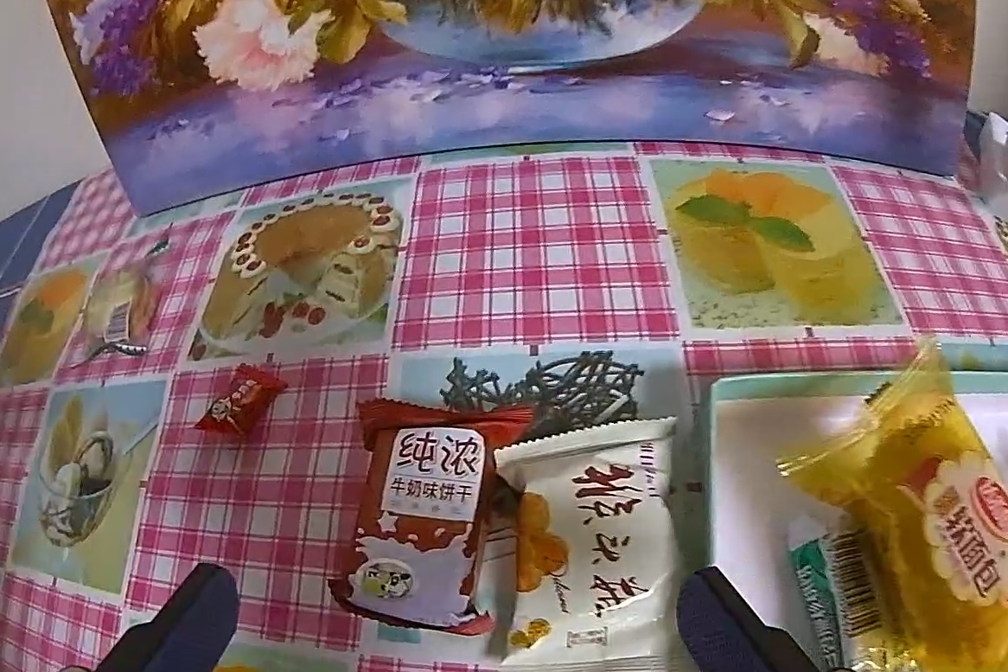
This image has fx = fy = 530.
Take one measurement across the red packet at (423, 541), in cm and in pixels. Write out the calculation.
True size ≈ 7.4 cm
Endpoints: (409, 625), (446, 410)
Apparent size = sqrt((446 - 409)^2 + (625 - 410)^2) = 218 px
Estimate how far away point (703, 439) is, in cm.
16.4
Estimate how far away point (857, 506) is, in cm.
12.1
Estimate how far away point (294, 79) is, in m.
0.257
